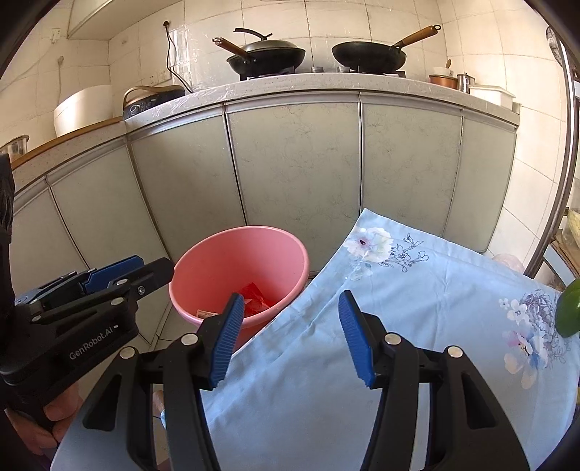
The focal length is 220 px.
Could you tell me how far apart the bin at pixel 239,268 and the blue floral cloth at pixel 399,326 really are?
It's about 32.3 cm.
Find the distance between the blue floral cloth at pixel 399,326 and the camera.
It's about 22.5 cm away.
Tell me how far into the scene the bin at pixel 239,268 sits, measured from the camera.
Maybe 44.7 cm.
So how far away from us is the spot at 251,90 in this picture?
Approximately 50.8 cm.
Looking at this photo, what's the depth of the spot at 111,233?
I'd estimate 52.7 cm.
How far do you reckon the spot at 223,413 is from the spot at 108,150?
I get 75.4 cm.
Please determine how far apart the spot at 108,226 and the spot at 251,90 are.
Just about 57.9 cm.
